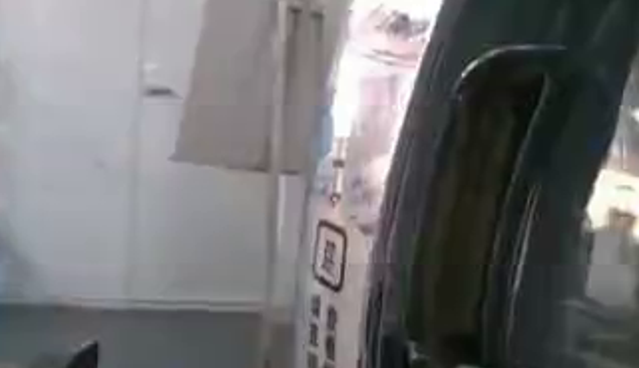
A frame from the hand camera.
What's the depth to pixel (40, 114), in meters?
3.13 meters.
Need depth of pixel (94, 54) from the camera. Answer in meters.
3.22 meters.
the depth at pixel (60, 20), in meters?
3.17 meters.
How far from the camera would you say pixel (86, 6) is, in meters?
3.21 meters.
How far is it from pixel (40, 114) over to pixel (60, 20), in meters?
0.48 meters.
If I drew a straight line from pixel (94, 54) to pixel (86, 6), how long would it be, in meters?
0.24 meters.
